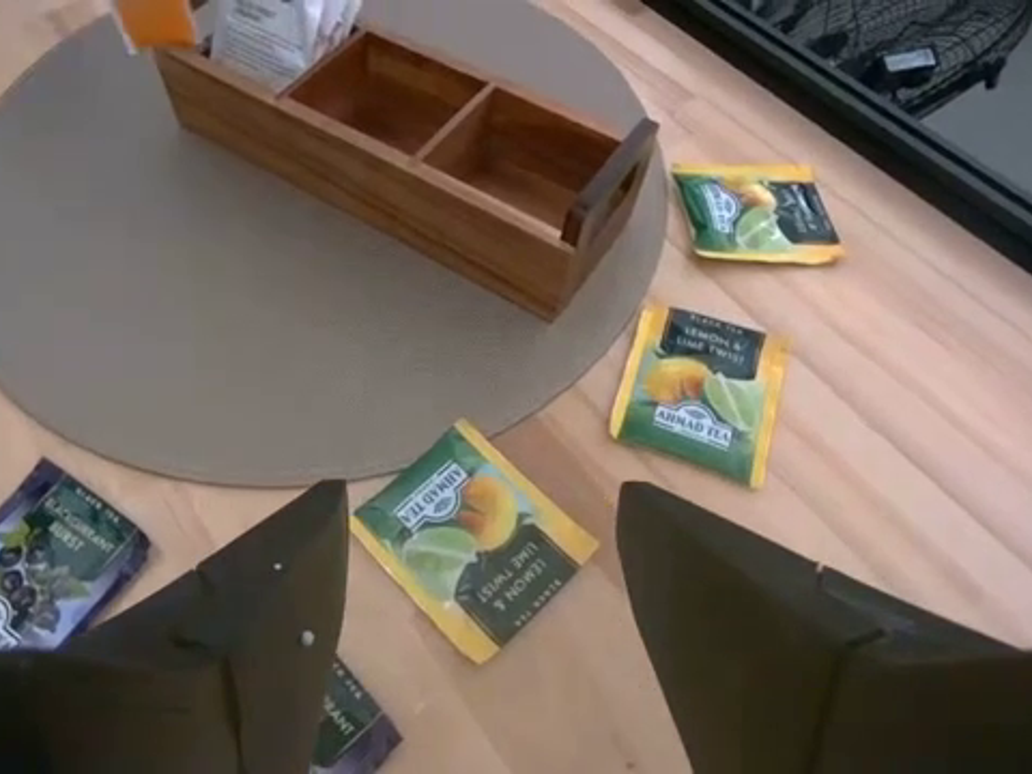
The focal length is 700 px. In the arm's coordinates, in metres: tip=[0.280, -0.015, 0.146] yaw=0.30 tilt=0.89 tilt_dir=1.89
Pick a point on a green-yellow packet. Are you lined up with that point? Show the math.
Green-yellow packet: pixel (465, 536)
Going straight down, the gripper lands at: (470, 672)
Offset right in the picture ≈ 0.000 m
Offset up in the picture ≈ 0.049 m
Picture right, in the arm's axes = (cos(yaw), sin(yaw)) = (cos(0.30), sin(0.30)) = (0.955, 0.296)
Picture up, in the arm's axes = (-sin(yaw), cos(yaw)) = (-0.296, 0.955)
Move = offset right · picture right + offset up · picture up = 0.000 · (0.955, 0.296) + 0.049 · (-0.296, 0.955) = (-0.015, 0.047) m
Target = tip + move = (0.280, -0.015) + (-0.015, 0.047) = (0.265, 0.032) m
Length of the move = √((-0.015)² + 0.047²) = 0.049 m
Lined up (within 0.02 m)? 0.049 ≥ 0.02, so no
